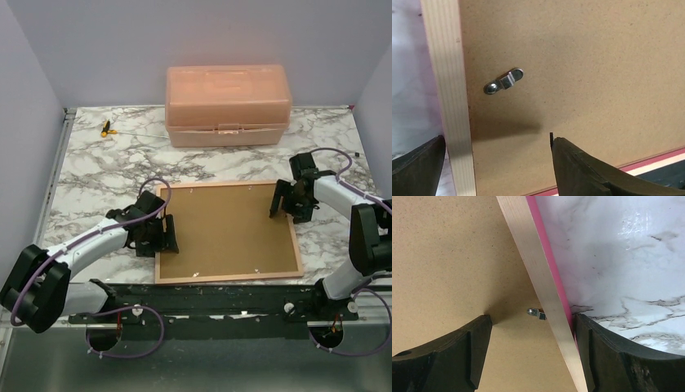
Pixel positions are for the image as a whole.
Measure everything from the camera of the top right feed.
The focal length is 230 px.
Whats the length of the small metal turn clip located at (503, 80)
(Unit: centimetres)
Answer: 2.6 centimetres.
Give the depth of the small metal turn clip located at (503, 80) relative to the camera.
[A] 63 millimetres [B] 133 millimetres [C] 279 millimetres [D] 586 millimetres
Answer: B
